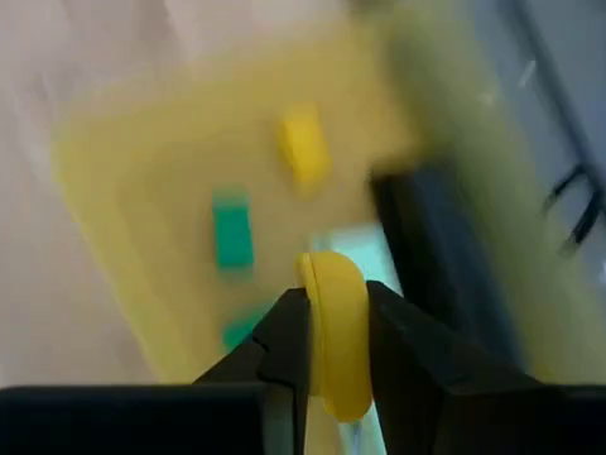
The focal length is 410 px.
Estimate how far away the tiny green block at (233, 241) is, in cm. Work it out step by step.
Physical size ≈ 4.1 cm
Opposite edges: (230, 196), (235, 269)
Size in pixels = √((235 - 230)² + (269 - 196)²) = 73 px
Distance = focal length × physical size / size in pixels = 410 × 4.1 / 73 = 23.0 cm
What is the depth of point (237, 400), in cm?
3.5
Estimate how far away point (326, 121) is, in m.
0.26
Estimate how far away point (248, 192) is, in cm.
23.6
